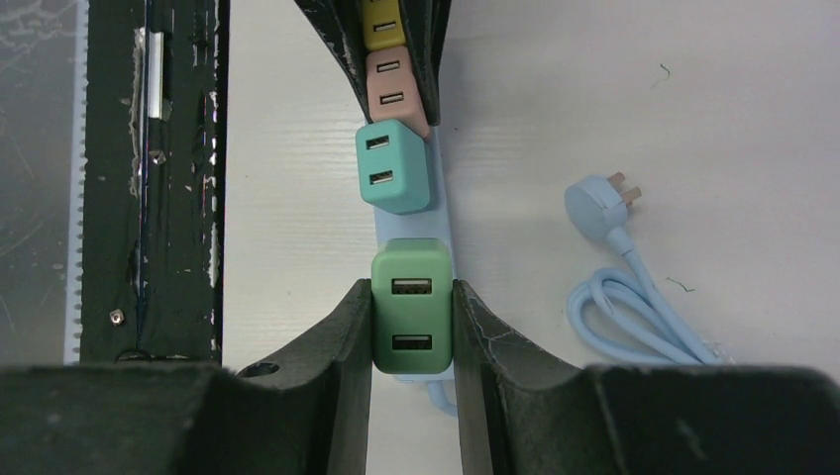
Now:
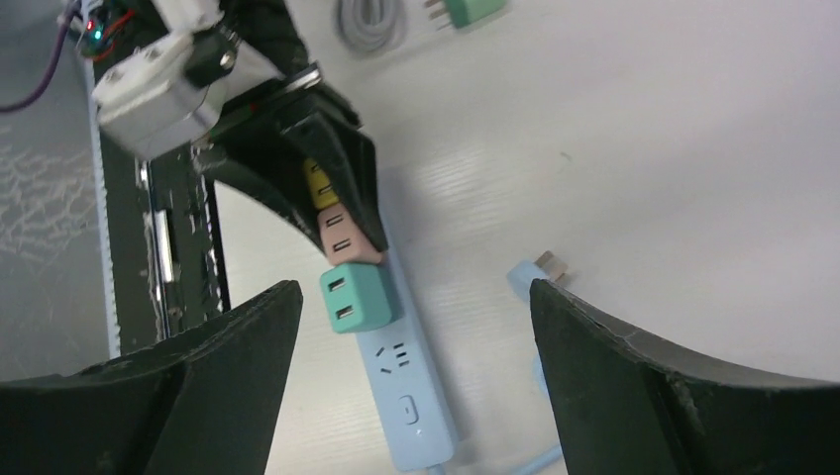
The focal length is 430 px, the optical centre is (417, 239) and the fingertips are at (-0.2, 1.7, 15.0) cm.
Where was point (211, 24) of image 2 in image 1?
out of view
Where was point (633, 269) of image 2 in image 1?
[709, 214]
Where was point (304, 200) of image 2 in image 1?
[355, 32]
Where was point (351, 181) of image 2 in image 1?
[428, 11]
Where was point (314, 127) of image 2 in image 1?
out of view
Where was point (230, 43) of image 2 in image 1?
out of view
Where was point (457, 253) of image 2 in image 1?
[509, 154]
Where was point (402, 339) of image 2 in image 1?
[429, 234]
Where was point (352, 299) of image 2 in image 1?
[395, 164]
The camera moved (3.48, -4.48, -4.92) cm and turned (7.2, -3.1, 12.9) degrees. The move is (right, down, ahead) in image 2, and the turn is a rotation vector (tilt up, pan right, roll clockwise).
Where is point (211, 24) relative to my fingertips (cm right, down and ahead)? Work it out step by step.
Match in image 1: out of view, so can't triangulate
Estimated depth ≈ 17.1 cm
Right of the camera ≈ -8.3 cm
Down from the camera ≈ -8.7 cm
Offset = (right, down, depth) - fingertips = (-8.3, -8.7, 17.1) - (-0.2, 1.7, 15.0) = (-8.1, -10.4, 2.1) cm
Is that point where the fingertips would close? no
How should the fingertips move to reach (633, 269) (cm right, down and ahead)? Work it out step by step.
Match in image 1: (709, 214)
Lens distortion: small
Corrected for the turn = (709, 214) rotated by (-7.2, 3.1, -12.9) degrees = (734, 199)
Disparity in x = 734 - 633 = 101 px
Pixels from centre = 734 - 417 = 317 px
Depth = (focal length * move right - pixels from centre * move ahead) / disparity = (430 * 3.48 - 317 * (-4.92)) / 101 = (1496.4 - (-1559.64)) / 101 = 3056.04 / 101 = 30.3 cm
Right of the camera = (x - centre x) * depth / focal length = (633 - 417) * 30.3 / 430 = 15.2 cm
Down from the camera = (y - centre y) * depth / focal length = (269 - 239) * 30.3 / 430 = 2.1 cm
Offset = (right, down, depth) - fingertips = (15.2, 2.1, 30.3) - (-0.2, 1.7, 15.0) = (15.4, 0.4, 15.3) cm
Is that point where the fingertips would close? no
